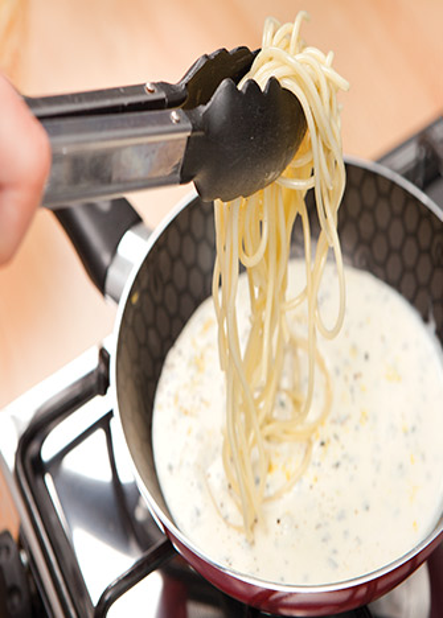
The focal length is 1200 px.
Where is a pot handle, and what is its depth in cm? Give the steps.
Position in the image: (99, 235)
Opposite edges: (95, 202), (107, 295)
Apparent size = sqrt((107 - 95)^2 + (295 - 202)^2) = 94 px
Actual size: about 5.5 cm
Distance from the camera = focal length * actual size / apparent size = 1200 * 5.5 / 94 = 70.2 cm
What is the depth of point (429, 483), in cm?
67.9
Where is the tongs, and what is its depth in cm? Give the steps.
Position in the image: (171, 134)
Opposite edges: (52, 149), (303, 118)
Apparent size = sqrt((303 - 52)^2 + (149 - 118)^2) = 253 px
Actual size: about 10.9 cm
Distance from the camera = focal length * actual size / apparent size = 1200 * 10.9 / 253 = 51.7 cm
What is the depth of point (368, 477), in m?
0.683
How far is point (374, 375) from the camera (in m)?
0.731
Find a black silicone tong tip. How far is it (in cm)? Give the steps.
Position in the image: (242, 139)
Opposite edges: (196, 186), (288, 91)
Apparent size = sqrt((288 - 196)^2 + (186 - 91)^2) = 132 px
Actual size: about 5.9 cm
Distance from the camera = focal length * actual size / apparent size = 1200 * 5.9 / 132 = 53.6 cm
